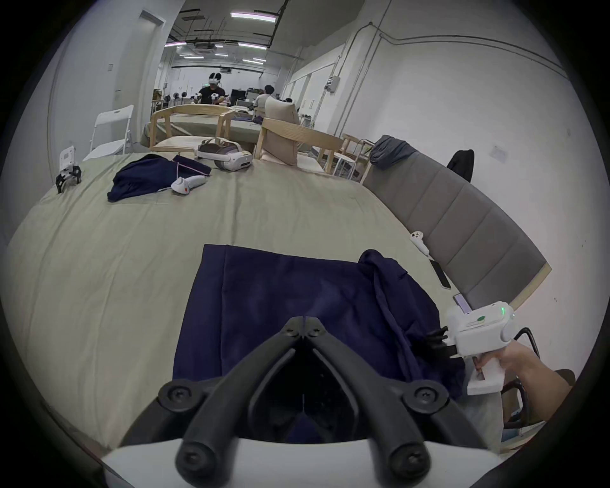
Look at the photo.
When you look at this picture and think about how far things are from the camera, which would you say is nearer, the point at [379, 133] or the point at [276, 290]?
the point at [276, 290]

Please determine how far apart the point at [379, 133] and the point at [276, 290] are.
340.3 centimetres

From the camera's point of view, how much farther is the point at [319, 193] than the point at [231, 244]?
39.3 centimetres

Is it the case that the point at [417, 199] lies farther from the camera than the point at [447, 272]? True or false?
true

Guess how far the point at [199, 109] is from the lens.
103.0 centimetres

